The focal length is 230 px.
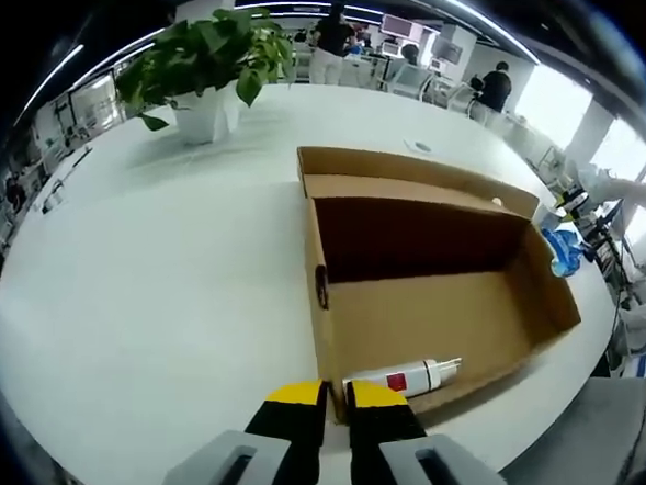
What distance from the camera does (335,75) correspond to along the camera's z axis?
7.008ft

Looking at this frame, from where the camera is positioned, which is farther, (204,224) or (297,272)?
(204,224)

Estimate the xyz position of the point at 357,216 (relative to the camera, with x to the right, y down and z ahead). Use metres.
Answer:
(0.028, -0.021, 0.188)

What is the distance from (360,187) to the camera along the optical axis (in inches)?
10.80

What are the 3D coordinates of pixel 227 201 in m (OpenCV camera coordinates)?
(-0.131, -0.059, 0.298)

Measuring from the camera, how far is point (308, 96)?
0.660 metres

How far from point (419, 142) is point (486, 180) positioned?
9.85 inches

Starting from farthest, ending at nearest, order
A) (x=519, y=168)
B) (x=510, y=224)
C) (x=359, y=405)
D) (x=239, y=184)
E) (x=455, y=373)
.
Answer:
(x=519, y=168) → (x=239, y=184) → (x=510, y=224) → (x=455, y=373) → (x=359, y=405)

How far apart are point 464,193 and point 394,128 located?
11.52 inches

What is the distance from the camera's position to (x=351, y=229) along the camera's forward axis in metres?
0.198

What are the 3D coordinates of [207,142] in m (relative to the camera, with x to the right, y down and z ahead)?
(-0.244, -0.220, 0.416)

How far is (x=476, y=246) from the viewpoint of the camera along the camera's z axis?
236 millimetres

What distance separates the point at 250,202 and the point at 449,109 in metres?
3.133

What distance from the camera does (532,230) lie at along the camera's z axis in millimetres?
209

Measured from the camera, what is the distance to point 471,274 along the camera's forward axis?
0.252 meters

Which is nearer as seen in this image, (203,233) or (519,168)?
(203,233)

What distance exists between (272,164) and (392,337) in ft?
1.025

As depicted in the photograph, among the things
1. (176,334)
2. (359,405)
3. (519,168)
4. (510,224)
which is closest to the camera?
(359,405)

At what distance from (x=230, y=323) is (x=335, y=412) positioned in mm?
140

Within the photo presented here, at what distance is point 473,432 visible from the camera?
13.1 centimetres

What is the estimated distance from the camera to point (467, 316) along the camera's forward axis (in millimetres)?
213

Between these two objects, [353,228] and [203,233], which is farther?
[203,233]

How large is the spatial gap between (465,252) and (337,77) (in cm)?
271.7
